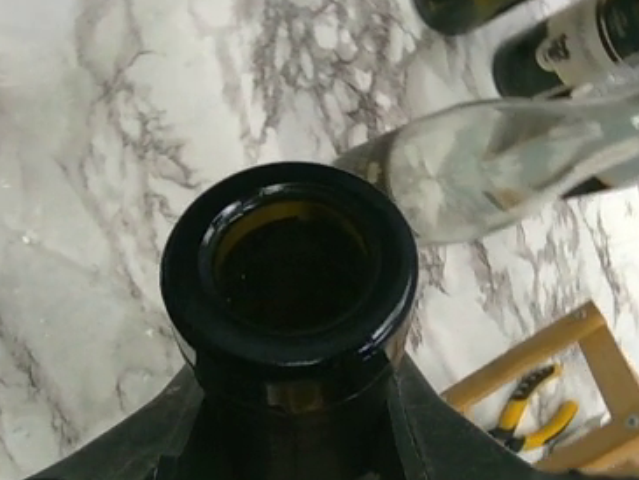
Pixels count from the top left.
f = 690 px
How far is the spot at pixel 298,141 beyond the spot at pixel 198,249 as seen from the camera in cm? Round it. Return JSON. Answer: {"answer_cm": 41}
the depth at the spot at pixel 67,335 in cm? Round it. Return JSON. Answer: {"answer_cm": 42}
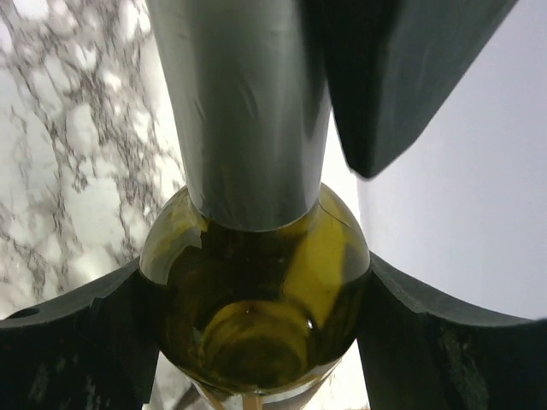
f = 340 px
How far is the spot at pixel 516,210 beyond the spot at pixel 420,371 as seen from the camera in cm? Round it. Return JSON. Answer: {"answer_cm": 31}
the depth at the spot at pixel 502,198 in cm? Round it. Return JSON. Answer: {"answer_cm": 39}
